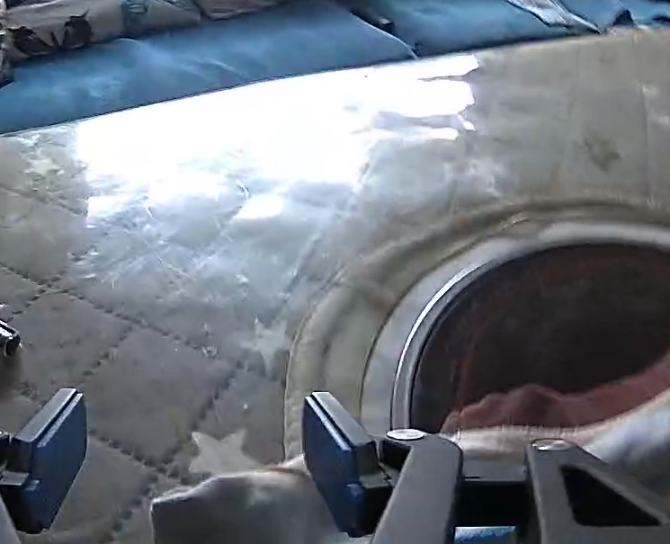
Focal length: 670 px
**Question:** Distance from camera: which is greater, point (153, 158) or point (274, 102)?
**Answer:** point (274, 102)

**Question:** Please report the distance between the lens and point (483, 254). Answer in mm. Just the number.
**Answer:** 320

**Question:** From the viewpoint of this shot, is point (428, 54) under 800 mm away? Answer yes or no.
**Answer:** no

**Question:** What distance is point (349, 16) from the camera at (mm)? Just the number.
**Answer:** 1553

**Question:** 200 mm: is point (148, 400) farther than that from the camera? Answer yes or no.
**Answer:** yes

